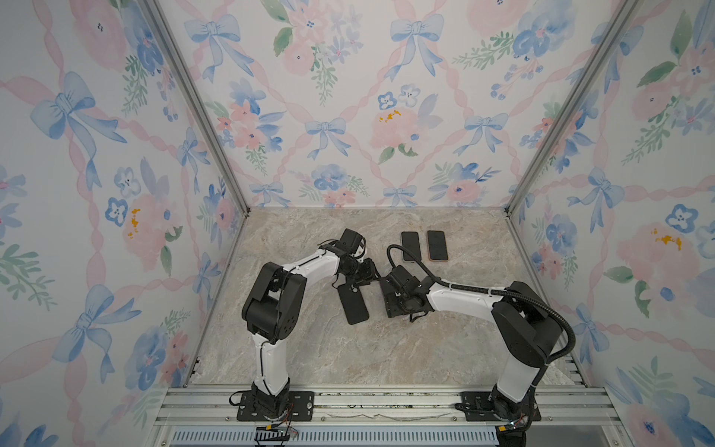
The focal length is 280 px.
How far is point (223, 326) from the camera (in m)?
0.901
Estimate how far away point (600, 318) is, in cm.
83.5
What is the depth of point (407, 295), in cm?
75.3
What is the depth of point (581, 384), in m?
0.823
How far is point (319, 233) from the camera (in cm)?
115.3
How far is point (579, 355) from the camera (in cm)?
88.5
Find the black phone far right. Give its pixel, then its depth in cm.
(437, 251), 108.6 cm
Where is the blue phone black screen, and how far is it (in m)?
(411, 244), 1.103 m
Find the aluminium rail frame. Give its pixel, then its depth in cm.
(575, 406), 77.1 cm
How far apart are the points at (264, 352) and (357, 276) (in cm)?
35.7
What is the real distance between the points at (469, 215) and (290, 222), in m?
0.776
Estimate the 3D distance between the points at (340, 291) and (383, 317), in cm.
17.8
